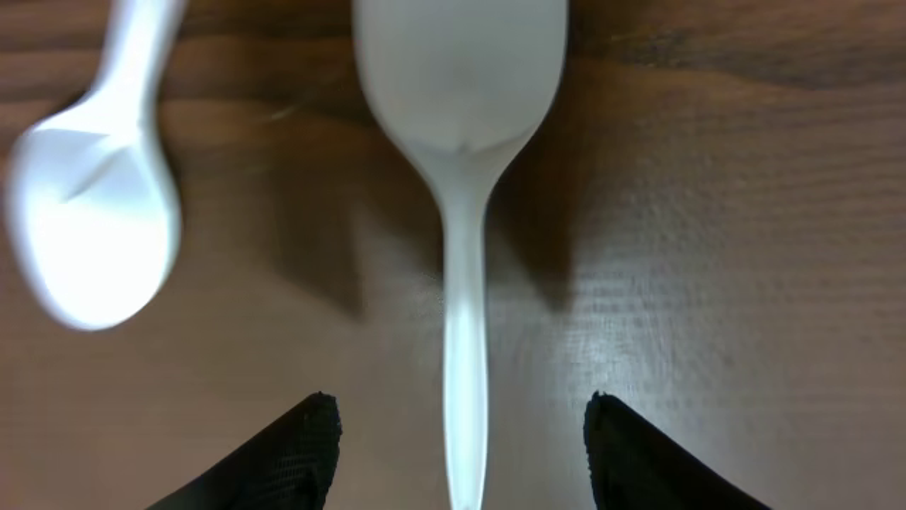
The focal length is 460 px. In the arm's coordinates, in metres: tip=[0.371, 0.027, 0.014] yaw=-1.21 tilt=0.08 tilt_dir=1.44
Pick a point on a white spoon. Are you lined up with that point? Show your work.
White spoon: pixel (92, 204)
Spot straight below the gripper: (459, 352)
Offset right in the image ≈ -0.082 m
Offset up in the image ≈ 0.037 m
Image right, in the arm's axes = (cos(yaw), sin(yaw)) = (cos(-1.21), sin(-1.21)) = (0.353, -0.936)
Image up, in the arm's axes = (-sin(yaw), cos(yaw)) = (0.936, 0.353)
Move = offset right × image right + offset up × image up = -0.082 × (0.353, -0.936) + 0.037 × (0.936, 0.353) = (0.006, 0.090) m
New position = tip + move = (0.371, 0.027) + (0.006, 0.090) = (0.377, 0.117) m
Distance to move = √(0.006² + 0.090²) = 0.090 m
Lined up (within 0.02 m)? 0.090 ≥ 0.02, so no
